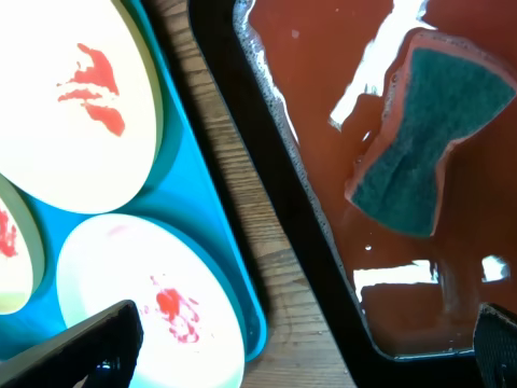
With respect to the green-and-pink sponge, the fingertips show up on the left side of the frame.
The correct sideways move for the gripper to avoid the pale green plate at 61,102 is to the right.
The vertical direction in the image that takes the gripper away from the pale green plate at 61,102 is down.
